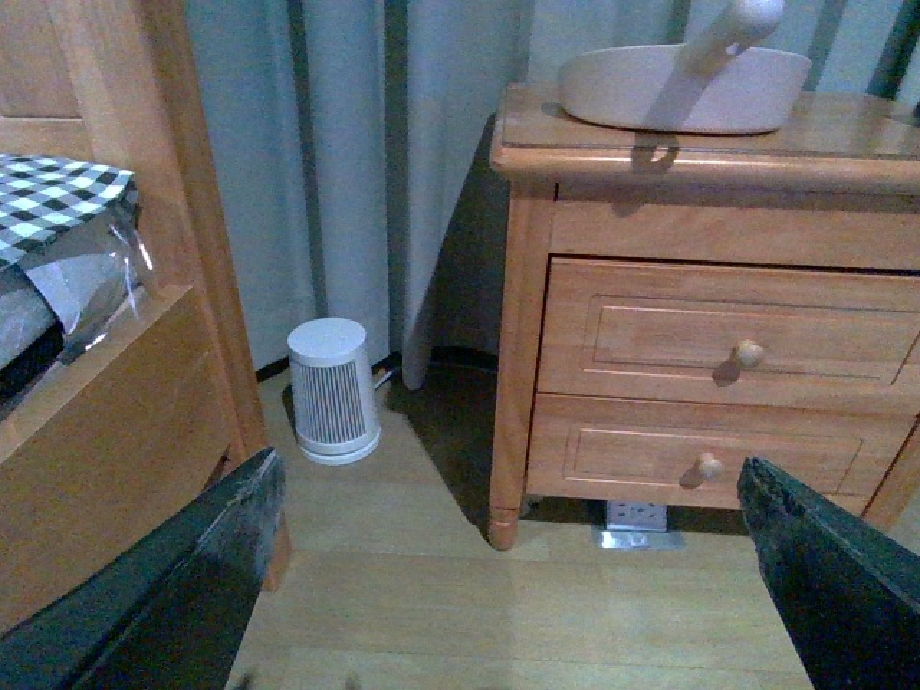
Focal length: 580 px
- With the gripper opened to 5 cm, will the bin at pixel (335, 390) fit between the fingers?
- no
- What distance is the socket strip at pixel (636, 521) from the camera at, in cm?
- It's 73.6 cm away.
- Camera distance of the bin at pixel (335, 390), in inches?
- I'd say 31.7 in.
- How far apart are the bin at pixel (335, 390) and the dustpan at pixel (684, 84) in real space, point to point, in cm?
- About 56.7 cm, straight-line.
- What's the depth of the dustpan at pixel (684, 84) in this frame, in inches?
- Around 17.4 in.
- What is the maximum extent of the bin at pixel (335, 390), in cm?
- around 22.0 cm
